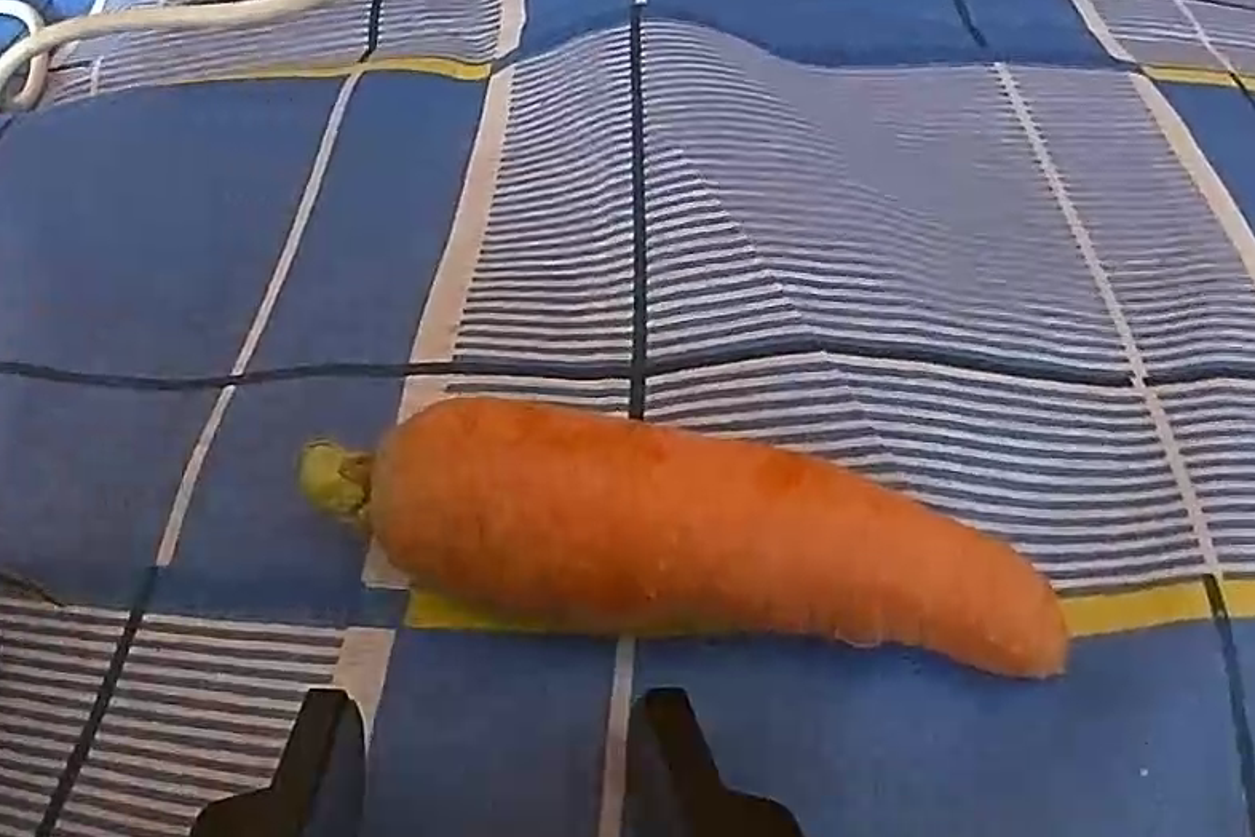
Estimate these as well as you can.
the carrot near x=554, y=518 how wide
About 2.6 centimetres, judging by the image.
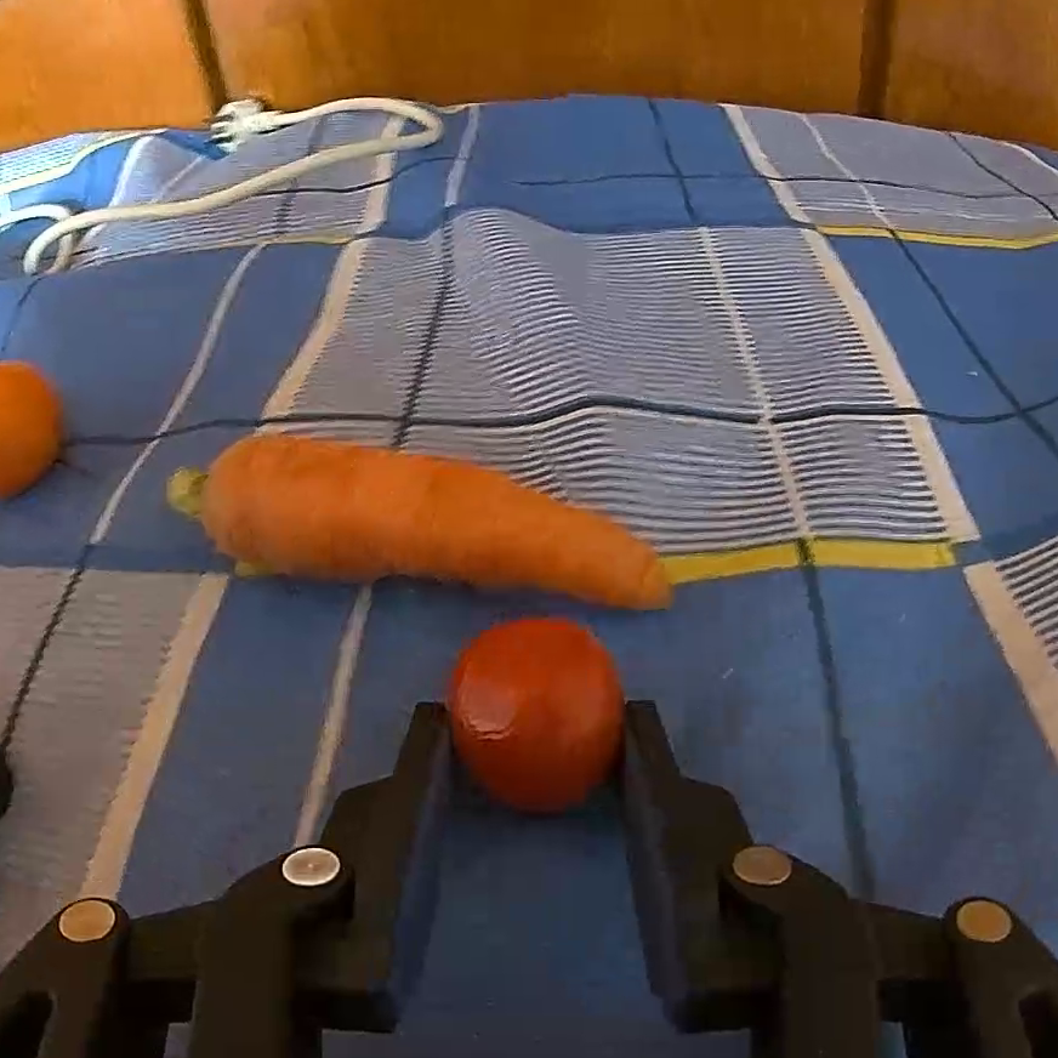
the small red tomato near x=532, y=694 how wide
About 2.6 centimetres, judging by the image.
